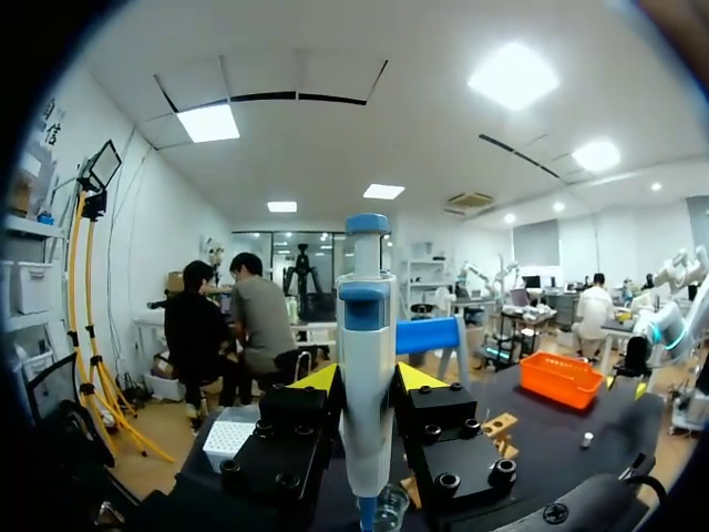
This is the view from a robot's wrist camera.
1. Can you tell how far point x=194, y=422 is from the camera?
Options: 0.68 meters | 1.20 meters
1.20 meters
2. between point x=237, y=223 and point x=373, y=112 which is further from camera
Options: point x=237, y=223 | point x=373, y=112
point x=237, y=223
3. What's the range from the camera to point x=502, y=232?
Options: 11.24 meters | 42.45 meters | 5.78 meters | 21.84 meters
5.78 meters
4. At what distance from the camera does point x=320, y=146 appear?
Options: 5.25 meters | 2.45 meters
2.45 meters
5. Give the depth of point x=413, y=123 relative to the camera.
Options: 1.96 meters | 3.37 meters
1.96 meters
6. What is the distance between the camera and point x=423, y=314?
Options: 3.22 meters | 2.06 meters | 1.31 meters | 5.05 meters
3.22 meters
